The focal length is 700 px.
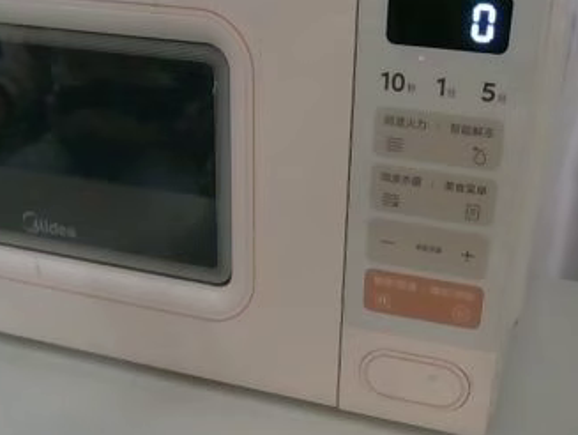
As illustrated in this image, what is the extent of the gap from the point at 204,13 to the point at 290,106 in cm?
5.7

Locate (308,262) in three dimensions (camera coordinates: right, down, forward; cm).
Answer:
(1.0, 2.3, 35.3)

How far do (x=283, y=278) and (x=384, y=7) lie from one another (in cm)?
14.3

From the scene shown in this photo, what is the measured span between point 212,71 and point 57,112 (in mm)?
96

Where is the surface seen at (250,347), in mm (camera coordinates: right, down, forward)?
(-20, 71, 384)

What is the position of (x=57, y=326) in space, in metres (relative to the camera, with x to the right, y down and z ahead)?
(-0.136, 0.065, 0.433)

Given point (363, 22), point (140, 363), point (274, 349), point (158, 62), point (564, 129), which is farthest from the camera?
point (564, 129)

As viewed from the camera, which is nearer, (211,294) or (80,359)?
(211,294)

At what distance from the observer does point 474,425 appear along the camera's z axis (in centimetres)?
34.7

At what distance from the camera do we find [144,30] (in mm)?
347

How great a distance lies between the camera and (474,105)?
11.66 inches

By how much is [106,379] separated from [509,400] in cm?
24.1

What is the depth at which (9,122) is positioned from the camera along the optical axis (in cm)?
40.1

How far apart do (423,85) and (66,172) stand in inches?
8.08

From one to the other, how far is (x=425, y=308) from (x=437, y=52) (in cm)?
12.2

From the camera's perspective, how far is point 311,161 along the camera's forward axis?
33.5 cm

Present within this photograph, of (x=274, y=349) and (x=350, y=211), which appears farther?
(x=274, y=349)

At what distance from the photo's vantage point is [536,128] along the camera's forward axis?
301 millimetres

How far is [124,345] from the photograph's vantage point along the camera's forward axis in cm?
41.9

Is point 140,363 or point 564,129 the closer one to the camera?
point 140,363

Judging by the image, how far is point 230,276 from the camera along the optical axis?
0.379m

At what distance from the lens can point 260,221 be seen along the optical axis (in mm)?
357

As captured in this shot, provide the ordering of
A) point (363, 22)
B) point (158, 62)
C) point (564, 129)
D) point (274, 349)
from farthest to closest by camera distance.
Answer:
point (564, 129), point (274, 349), point (158, 62), point (363, 22)
